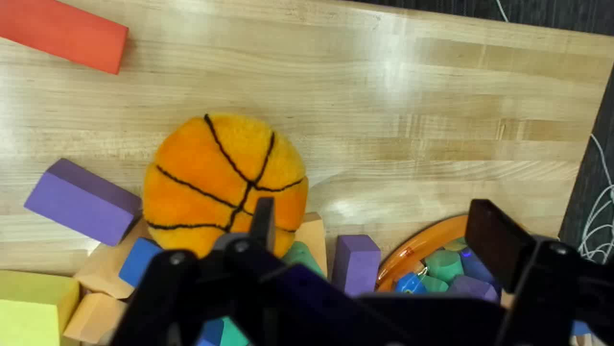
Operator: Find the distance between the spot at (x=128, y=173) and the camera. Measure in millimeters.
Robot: 334 millimeters from the camera.
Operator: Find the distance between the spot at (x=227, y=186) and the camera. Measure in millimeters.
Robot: I'd say 254 millimeters.
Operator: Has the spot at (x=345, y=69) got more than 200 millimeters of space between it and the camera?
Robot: yes
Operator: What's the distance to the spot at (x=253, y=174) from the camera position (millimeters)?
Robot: Depth: 258 millimeters.
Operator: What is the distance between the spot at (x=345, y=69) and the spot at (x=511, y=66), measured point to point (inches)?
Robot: Estimated: 8 inches.
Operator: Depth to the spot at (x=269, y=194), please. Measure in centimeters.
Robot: Its depth is about 26 centimeters.
